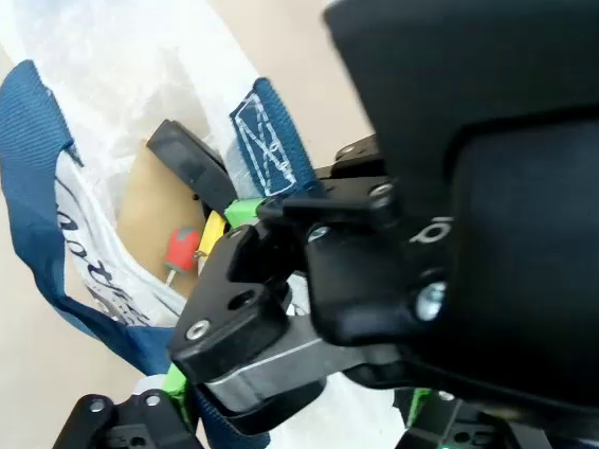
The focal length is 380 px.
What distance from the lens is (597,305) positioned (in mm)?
33

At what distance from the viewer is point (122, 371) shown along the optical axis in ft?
1.192

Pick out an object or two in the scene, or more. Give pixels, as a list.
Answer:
- black handle [193, 162]

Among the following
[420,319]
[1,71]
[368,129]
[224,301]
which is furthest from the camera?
[368,129]

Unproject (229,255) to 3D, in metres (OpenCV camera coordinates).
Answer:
(-0.019, 0.008, 0.101)

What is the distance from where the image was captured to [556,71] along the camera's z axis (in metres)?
0.034

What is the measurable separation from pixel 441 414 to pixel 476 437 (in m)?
0.014

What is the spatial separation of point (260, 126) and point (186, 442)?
0.104 metres

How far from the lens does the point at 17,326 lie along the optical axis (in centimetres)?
31.7

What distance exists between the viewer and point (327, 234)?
0.086 metres

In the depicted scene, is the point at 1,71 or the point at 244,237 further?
the point at 1,71

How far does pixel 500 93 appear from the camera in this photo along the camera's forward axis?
1.56 inches

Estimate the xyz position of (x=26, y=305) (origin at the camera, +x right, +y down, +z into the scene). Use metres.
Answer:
(-0.282, 0.083, 0.322)

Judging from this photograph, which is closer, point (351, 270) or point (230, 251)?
point (351, 270)

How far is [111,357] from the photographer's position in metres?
0.359

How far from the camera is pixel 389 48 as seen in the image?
1.79 inches

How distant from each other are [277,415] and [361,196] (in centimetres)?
5.2

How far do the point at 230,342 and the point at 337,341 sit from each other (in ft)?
0.066
